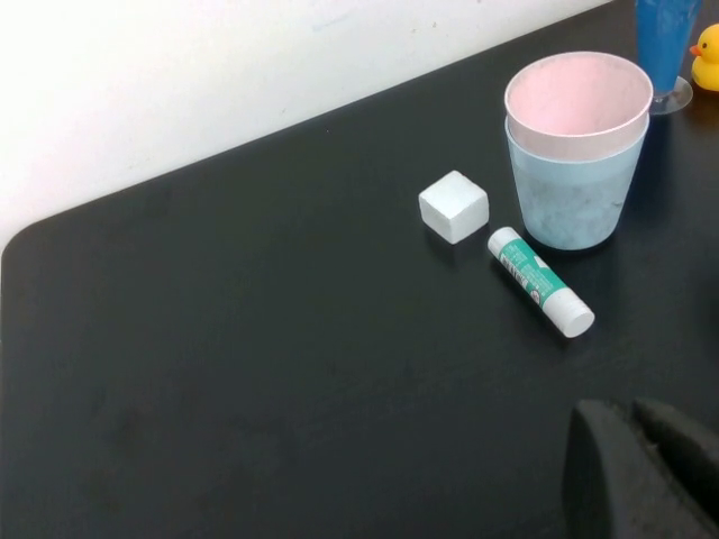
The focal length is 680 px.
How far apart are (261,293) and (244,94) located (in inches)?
7.81

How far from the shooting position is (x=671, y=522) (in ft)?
0.258

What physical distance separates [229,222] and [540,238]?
24.0cm

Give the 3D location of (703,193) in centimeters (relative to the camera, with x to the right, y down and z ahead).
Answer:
(23.0, -5.6, 46.4)

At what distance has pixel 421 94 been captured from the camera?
1.991ft

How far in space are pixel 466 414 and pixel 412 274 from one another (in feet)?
0.376

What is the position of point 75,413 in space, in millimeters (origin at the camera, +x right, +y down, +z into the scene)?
(-184, 88, 443)

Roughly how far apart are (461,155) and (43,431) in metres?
0.356

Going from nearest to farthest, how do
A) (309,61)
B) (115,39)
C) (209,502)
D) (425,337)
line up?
(209,502), (425,337), (115,39), (309,61)

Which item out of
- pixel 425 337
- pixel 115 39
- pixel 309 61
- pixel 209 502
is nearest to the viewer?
pixel 209 502

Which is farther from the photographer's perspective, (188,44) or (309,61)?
(309,61)

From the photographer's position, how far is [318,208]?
0.532 metres

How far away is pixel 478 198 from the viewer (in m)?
0.465

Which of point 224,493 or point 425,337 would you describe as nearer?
point 224,493

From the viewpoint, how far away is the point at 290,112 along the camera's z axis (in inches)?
24.06

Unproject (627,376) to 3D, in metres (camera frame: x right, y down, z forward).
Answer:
(0.148, 0.056, 0.384)

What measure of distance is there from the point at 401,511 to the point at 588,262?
0.661 feet

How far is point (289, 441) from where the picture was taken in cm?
39.8

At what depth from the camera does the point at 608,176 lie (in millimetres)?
395

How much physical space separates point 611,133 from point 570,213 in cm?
6.5

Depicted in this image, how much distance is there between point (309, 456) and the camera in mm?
389

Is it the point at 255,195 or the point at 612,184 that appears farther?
the point at 255,195

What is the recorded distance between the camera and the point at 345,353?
1.420 ft
